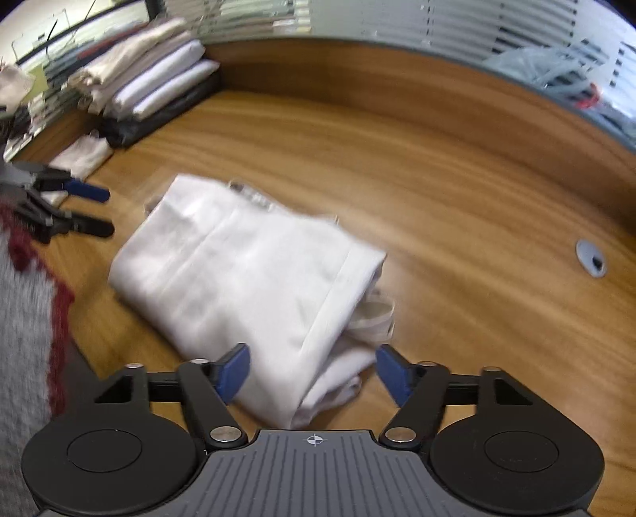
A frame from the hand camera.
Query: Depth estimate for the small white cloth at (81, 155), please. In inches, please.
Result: 16.9 in.
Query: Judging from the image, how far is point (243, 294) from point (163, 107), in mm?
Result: Approximately 537 mm.
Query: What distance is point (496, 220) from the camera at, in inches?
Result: Roughly 11.6 in from the viewpoint.
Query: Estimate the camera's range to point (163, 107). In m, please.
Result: I'd say 0.504 m.
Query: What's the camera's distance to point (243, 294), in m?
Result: 0.226 m or so.
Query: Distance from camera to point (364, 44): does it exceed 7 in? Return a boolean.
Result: true
